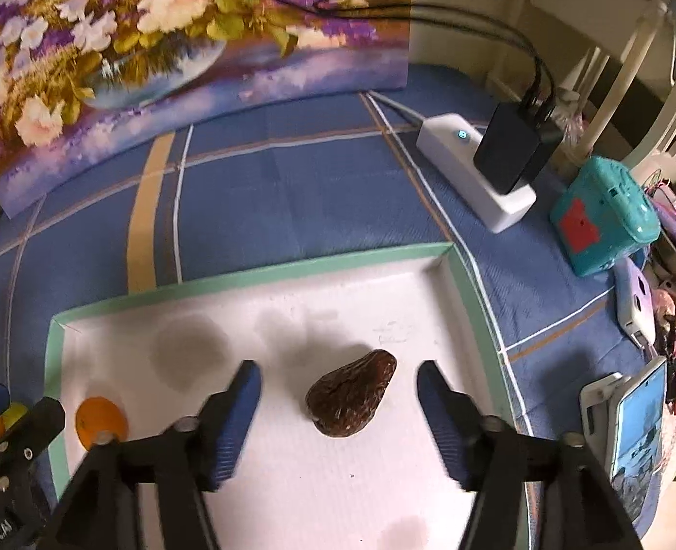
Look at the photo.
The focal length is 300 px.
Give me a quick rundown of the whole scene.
A two-fingered gripper is over a white tray with a green rim, which holds a dark brown wrinkled object and a round orange one. Behind it are a floral painting and a white power strip with a black adapter plugged in. A teal container and a device with a screen sit off to the right.

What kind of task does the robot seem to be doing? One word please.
Picking

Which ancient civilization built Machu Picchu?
The Inca built Machu Picchu in the 15th century.

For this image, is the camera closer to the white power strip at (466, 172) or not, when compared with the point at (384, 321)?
No.

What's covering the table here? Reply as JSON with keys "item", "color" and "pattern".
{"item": "cloth", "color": "blue", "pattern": "white and tan stripes"}

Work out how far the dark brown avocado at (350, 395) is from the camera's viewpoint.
5.2 inches.

